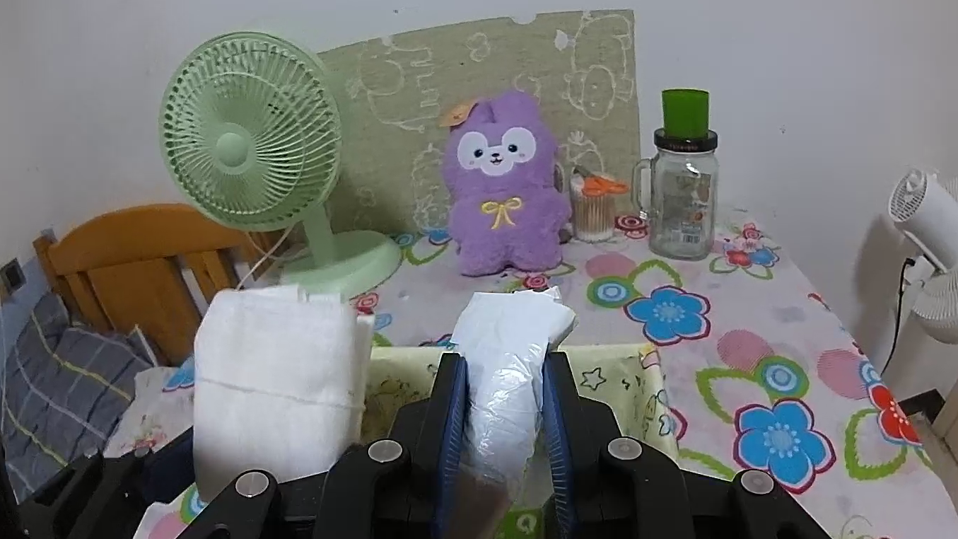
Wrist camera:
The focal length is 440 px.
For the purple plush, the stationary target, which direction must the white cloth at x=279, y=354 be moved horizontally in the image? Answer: Right
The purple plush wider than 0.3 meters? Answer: No
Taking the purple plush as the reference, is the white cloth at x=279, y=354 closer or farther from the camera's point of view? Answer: Closer
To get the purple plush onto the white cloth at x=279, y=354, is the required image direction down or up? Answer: Down
